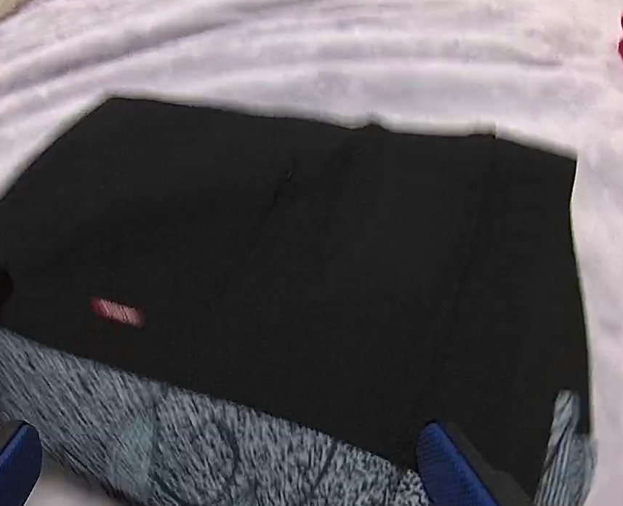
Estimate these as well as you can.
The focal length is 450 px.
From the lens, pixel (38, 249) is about 15.3 centimeters away.
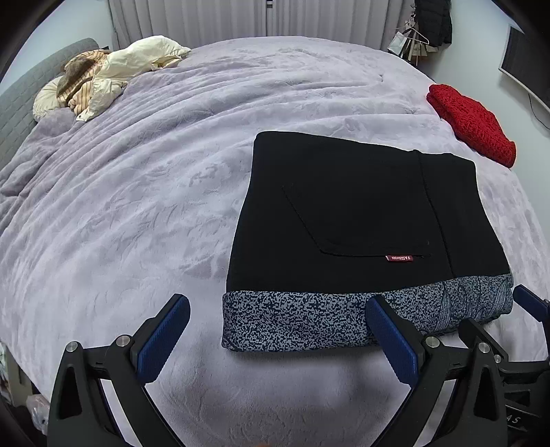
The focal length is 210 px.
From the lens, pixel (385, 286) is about 11.2 centimeters away.
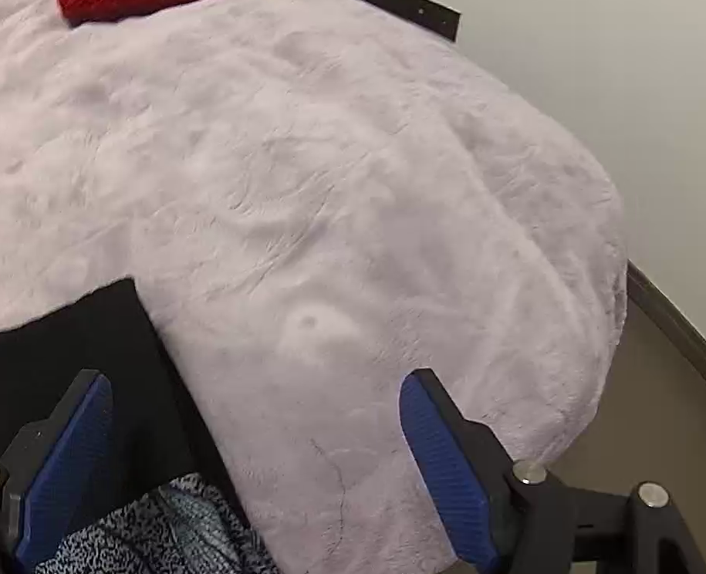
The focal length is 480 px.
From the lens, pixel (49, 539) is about 6.3 centimeters away.
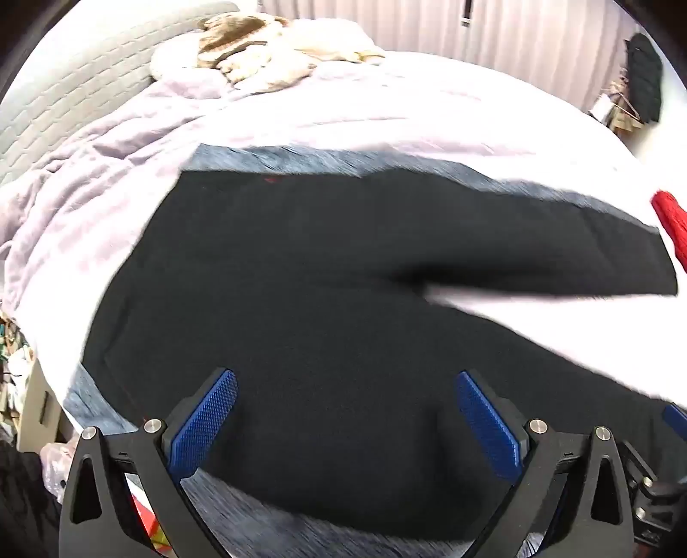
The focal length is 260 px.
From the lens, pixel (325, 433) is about 11.8 centimeters away.
